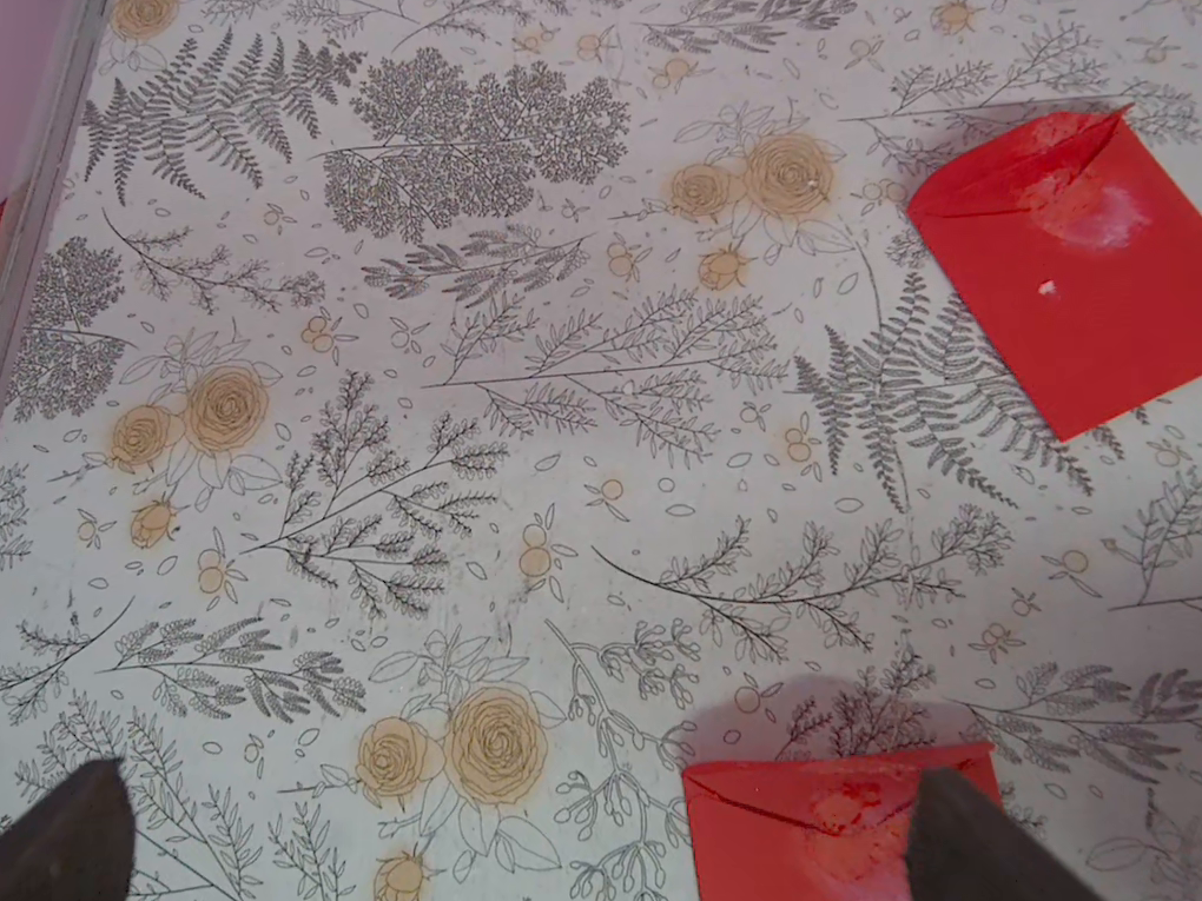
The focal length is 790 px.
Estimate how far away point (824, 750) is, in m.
0.279
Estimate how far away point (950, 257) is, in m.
0.331
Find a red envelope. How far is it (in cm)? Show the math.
Pixel: (1111, 297)
Edges: (988, 336), (1189, 201)
Size in the image = √((1189 - 988)² + (336 - 201)²) = 242 px
Real size ≈ 10.1 cm
Depth = focal length · real size / size in the image = 790 · 10.1 / 242 = 33.0 cm
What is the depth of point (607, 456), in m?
0.321
